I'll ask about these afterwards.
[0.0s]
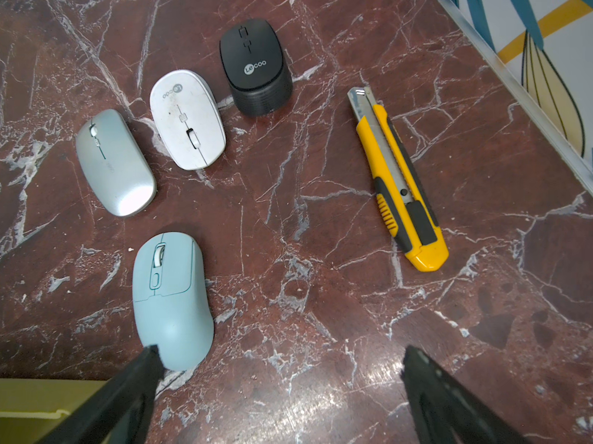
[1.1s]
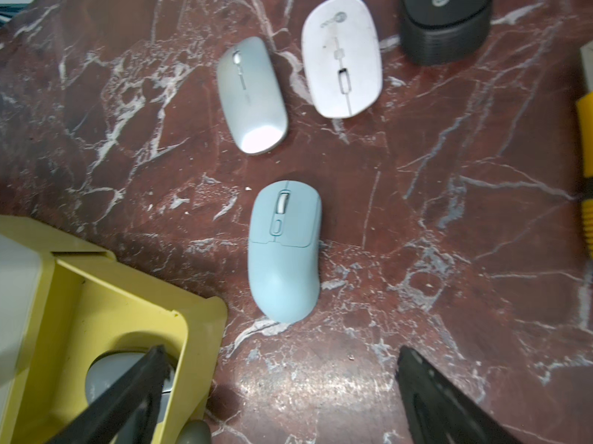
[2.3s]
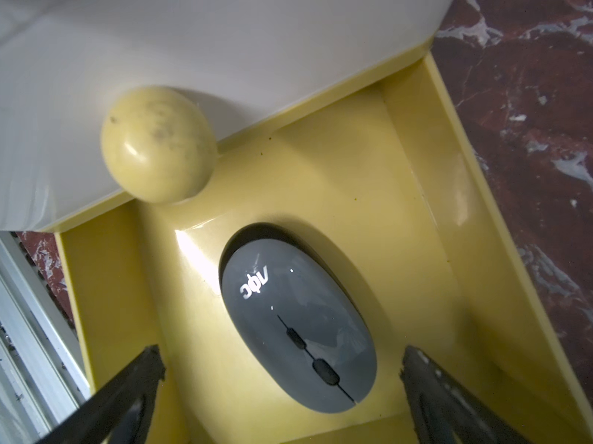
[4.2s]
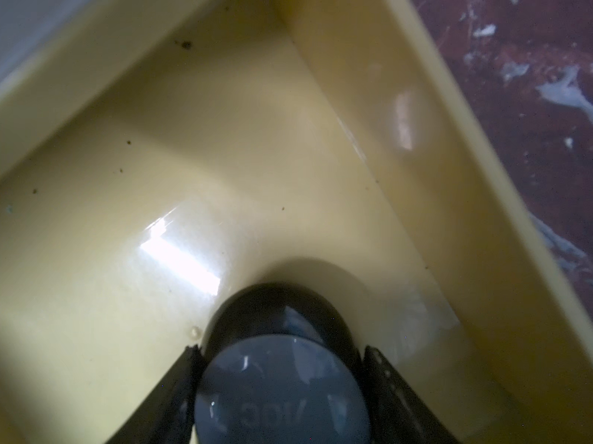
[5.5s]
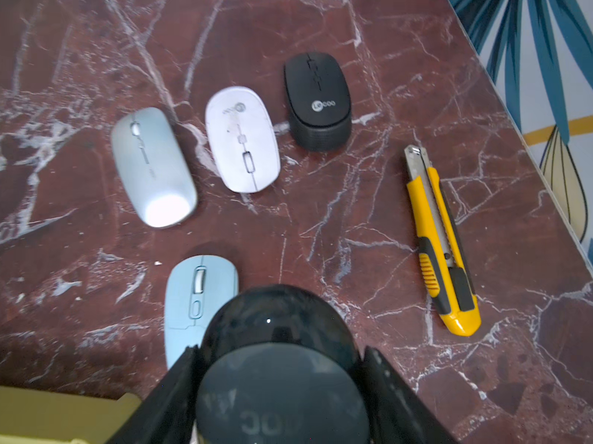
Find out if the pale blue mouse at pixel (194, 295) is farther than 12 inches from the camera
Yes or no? No.
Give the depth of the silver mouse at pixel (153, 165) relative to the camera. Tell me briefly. The silver mouse at pixel (153, 165) sits about 8.3 inches away.
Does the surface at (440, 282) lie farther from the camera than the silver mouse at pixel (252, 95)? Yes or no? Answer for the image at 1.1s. No.
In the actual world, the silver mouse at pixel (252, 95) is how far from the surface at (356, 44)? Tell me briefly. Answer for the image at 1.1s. Estimated: 3.6 inches.
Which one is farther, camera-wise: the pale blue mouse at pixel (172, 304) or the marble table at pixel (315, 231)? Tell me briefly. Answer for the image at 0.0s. The marble table, by depth.
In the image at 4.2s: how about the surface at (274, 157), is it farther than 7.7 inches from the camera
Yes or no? No.
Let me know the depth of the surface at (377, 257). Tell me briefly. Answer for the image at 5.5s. Approximately 9.3 inches.
